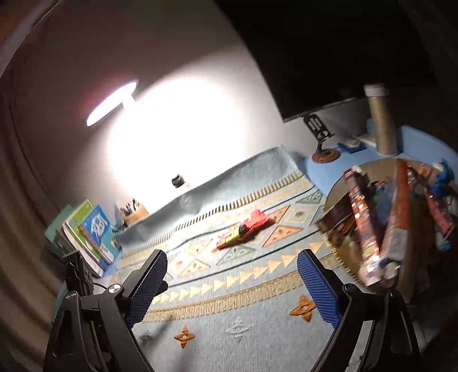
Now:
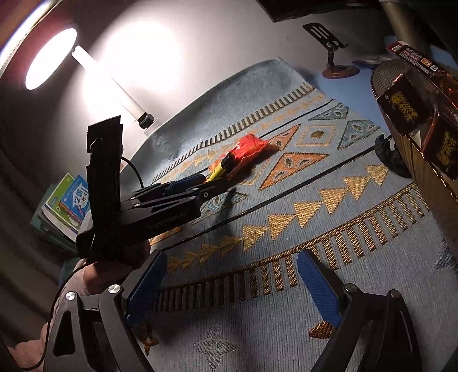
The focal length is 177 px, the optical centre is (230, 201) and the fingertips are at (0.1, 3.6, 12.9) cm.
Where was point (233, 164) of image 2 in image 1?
[246, 230]
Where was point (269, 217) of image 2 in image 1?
[268, 262]
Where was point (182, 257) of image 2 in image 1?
[212, 283]
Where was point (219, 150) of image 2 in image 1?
[233, 215]
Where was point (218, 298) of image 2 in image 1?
[240, 303]
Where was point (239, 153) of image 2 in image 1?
[250, 223]
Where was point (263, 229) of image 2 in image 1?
[265, 268]
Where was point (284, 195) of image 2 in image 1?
[276, 251]
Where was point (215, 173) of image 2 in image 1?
[234, 235]
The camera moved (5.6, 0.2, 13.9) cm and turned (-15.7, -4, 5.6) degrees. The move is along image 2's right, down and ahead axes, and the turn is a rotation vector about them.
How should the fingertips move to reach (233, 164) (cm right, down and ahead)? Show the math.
Match in image 1: (246, 230)
Lens distortion: small
With the camera's turn undone = (246, 230) rotated by (15.7, 4, -5.6) degrees = (259, 179)
Parallax in x = 259 − 233 = 26 px
Pixels from centre = 259 − 230 = 29 px
Depth = (focal length × move right − pixels from centre × move ahead) / parallax = (177 × 5.6 − 29 × 13.9) / 26 = (991.2 − 403.1) / 26 = 588.1 / 26 = 22.6 cm
Right of the camera = (x − centre x) × depth / focal length = (233 − 230) × 22.6 / 177 = 0.4 cm
Down from the camera = (y − centre y) × depth / focal length = (164 − 201) × 22.6 / 177 = -4.7 cm
Offset = (right, down, depth) − fingertips = (0.4, -4.7, 22.6) − (0.1, 3.6, 12.9) = (0.3, -8.3, 9.7) cm
Is that point where the fingertips would close? no
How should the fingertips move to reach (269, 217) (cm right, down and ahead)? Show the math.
Match in image 1: (268, 262)
Lens distortion: too large to triangulate
Estimated depth ≈ 16.0 cm
Right of the camera = (x − centre x) × depth / focal length = (269 − 230) × 16.0 / 177 = 3.5 cm
Down from the camera = (y − centre y) × depth / focal length = (217 − 201) × 16.0 / 177 = 1.4 cm
Offset = (right, down, depth) − fingertips = (3.5, 1.4, 16.0) − (0.1, 3.6, 12.9) = (3.4, -2.2, 3.1) cm
Is that point where the fingertips would close? no
